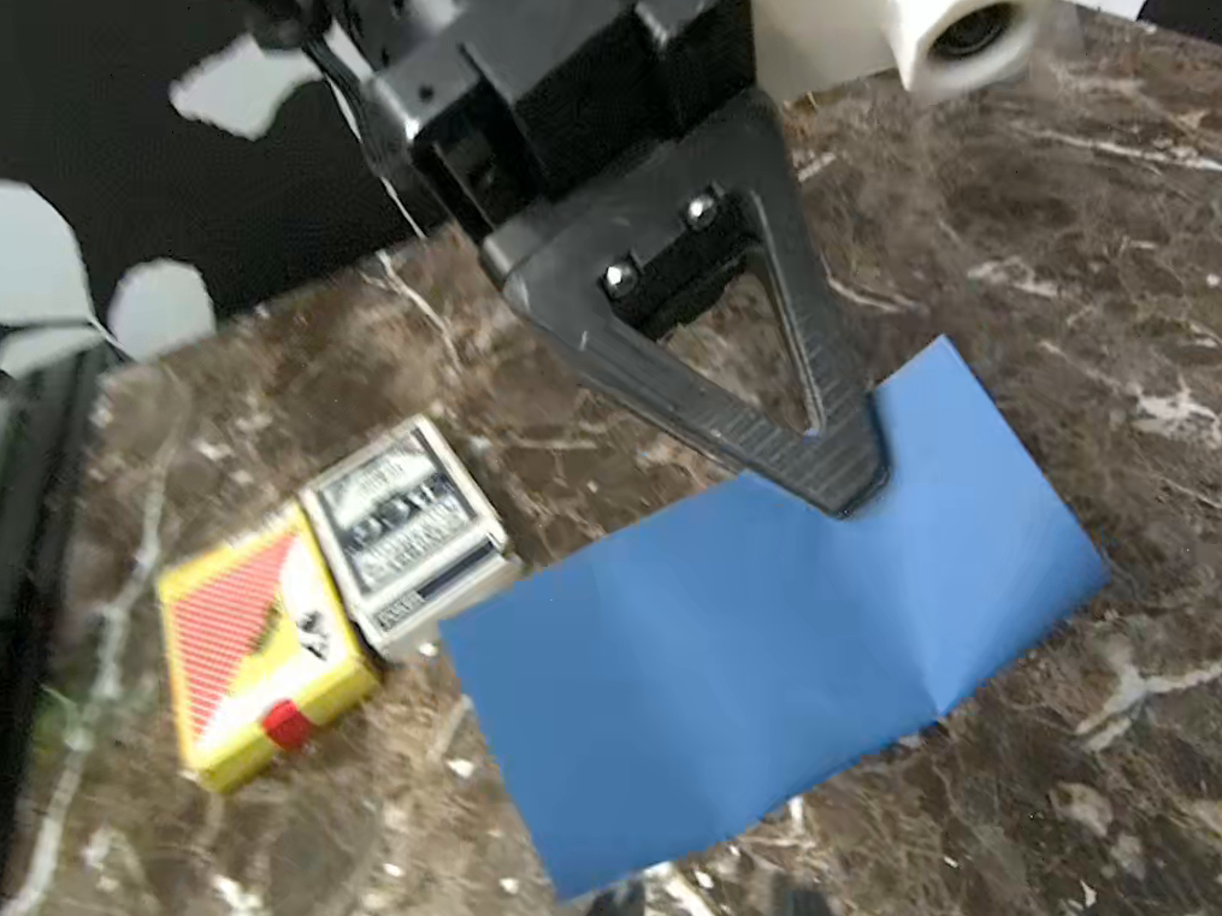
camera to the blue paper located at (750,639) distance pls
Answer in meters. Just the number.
0.154

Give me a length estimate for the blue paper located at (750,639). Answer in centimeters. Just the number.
11.4

